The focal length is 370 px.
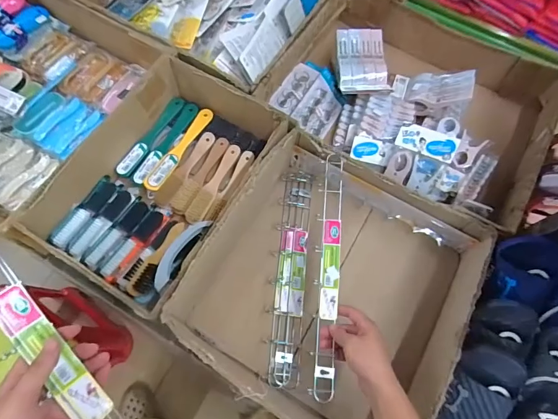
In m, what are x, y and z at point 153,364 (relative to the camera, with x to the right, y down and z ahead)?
(-0.460, 0.568, 1.371)

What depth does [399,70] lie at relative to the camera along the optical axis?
1.024 meters

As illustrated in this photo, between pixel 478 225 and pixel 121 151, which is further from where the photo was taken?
pixel 121 151

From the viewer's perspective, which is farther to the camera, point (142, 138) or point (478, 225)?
point (142, 138)

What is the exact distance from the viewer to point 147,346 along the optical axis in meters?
1.381

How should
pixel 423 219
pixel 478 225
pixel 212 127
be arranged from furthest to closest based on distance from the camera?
pixel 212 127 > pixel 423 219 > pixel 478 225

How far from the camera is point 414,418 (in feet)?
1.518

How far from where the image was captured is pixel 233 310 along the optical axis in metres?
0.733

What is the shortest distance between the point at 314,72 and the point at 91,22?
1.719 ft

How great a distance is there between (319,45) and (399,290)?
2.198 ft

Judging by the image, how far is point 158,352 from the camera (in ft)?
4.506

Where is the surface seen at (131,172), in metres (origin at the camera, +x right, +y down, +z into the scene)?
(-0.313, -0.078, 0.793)

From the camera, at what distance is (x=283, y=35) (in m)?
0.911

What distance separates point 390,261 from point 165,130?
57.2 centimetres

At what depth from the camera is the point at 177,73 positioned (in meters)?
0.809

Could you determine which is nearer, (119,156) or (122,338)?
(119,156)

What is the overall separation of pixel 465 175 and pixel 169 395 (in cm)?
122.3

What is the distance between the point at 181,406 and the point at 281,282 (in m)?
0.906

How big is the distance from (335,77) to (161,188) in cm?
48.6

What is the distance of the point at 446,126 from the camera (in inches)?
31.96

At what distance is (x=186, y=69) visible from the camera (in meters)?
0.800

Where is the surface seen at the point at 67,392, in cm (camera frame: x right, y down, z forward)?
(-22.6, 19.5, 39.8)

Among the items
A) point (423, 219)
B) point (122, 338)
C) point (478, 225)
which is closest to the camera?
point (478, 225)
